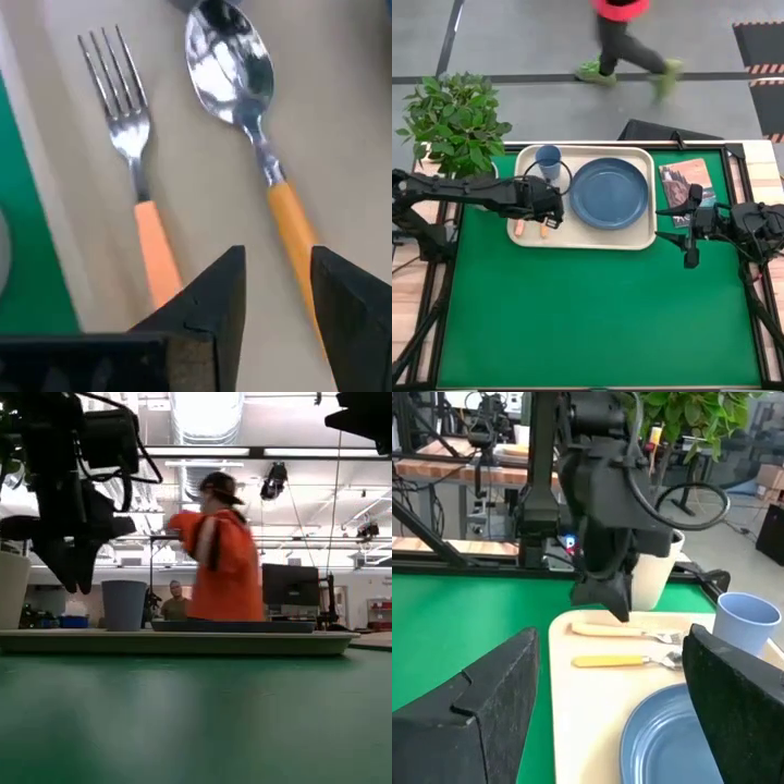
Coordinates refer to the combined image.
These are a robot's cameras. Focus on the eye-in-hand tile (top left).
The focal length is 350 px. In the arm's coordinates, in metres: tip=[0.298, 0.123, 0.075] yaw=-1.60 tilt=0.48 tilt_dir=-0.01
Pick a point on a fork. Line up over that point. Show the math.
Fork: at (127, 120)
Where the gripper would land: (268, 255)
Gap right in the picture ≈ -0.076 m
Gap up in the picture ≈ 0.074 m
Picture right, in the arm's axes = (cos(yaw), sin(yaw)) = (cos(-1.60), sin(-1.60)) = (-0.029, -1.000)
Picture up, in the arm's axes = (-sin(yaw), cos(yaw)) = (1.000, -0.029)
Move = gap right · picture right + gap up · picture up = -0.076 · (-0.029, -1.000) + 0.074 · (1.000, -0.029) = (0.076, 0.074) m
New position = tip + move = (0.298, 0.123) + (0.076, 0.074) = (0.374, 0.197) m
Distance to move = √(0.076² + 0.074²) = 0.106 m
Lined up before moving (within 0.02 m)? 0.106 ≥ 0.02, so no
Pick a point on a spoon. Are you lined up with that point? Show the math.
Spoon: at (230, 66)
Where the gripper would land: (268, 255)
Gap right in the picture ≈ -0.020 m
Gap up in the picture ≈ 0.104 m
Picture right, in the arm's axes = (cos(yaw), sin(yaw)) = (cos(-1.60), sin(-1.60)) = (-0.029, -1.000)
Picture up, in the arm's axes = (-sin(yaw), cos(yaw)) = (1.000, -0.029)
Move = gap right · picture right + gap up · picture up = -0.020 · (-0.029, -1.000) + 0.104 · (1.000, -0.029) = (0.105, 0.017) m
New position = tip + move = (0.298, 0.123) + (0.105, 0.017) = (0.403, 0.140) m
Distance to move = √(0.105² + 0.017²) = 0.106 m
Lined up (within 0.02 m)? 0.106 ≥ 0.02, so no
